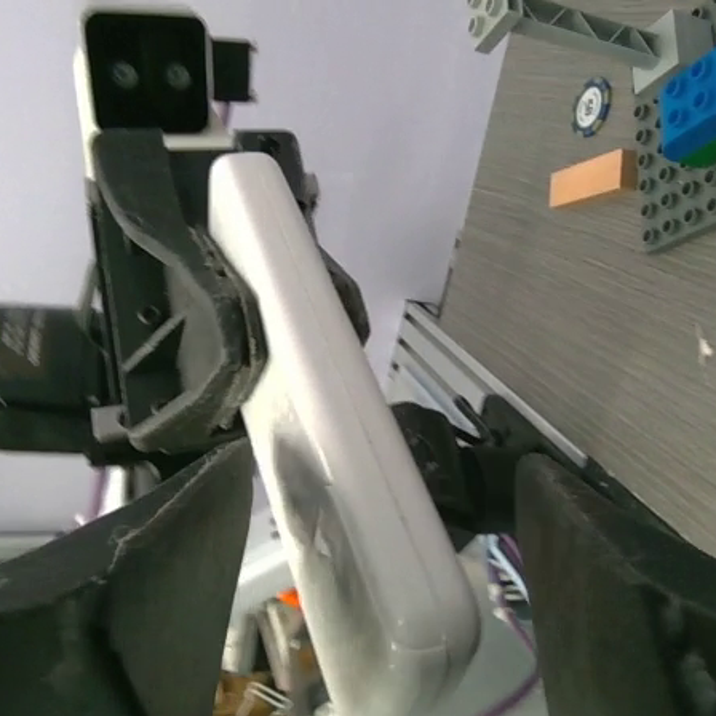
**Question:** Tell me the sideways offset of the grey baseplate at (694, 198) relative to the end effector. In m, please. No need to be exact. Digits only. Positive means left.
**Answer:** -0.17

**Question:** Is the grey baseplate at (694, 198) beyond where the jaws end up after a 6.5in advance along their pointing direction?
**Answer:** yes

